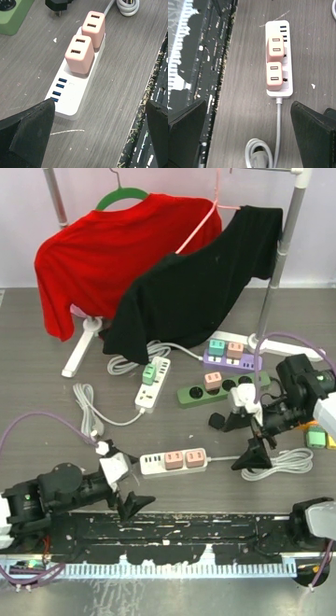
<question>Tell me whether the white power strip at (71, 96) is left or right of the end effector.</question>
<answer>left</answer>
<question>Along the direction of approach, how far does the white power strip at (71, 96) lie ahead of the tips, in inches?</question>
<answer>1.6</answer>
